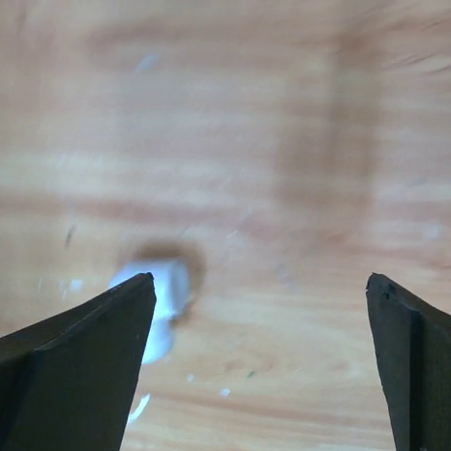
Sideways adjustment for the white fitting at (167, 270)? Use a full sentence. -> The side offset from the fingertips to the white fitting at (167, 270) works out to 6.2 centimetres left.
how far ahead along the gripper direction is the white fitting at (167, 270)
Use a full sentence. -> The approach depth from the fingertips to the white fitting at (167, 270) is about 6.5 centimetres.
